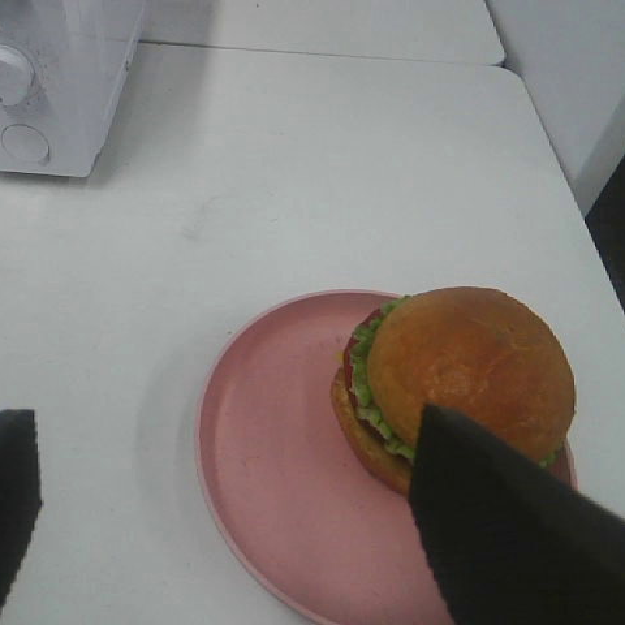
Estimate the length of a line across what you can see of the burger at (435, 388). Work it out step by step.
Real size ≈ 12.1 cm
Edges: (334, 410), (568, 361)
Size in the image = √((568 − 334)² + (410 − 361)²) = 239 px
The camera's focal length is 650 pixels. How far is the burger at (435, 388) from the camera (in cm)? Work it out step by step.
Depth = focal length × real size / size in the image = 650 × 12.1 / 239 = 32.9 cm
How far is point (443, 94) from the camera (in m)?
0.653
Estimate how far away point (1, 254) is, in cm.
48.7
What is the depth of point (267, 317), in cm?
41.3
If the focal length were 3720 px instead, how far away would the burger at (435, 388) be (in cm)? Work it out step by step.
Depth = focal length × real size / size in the image = 3720 × 12.1 / 239 = 188.3 cm
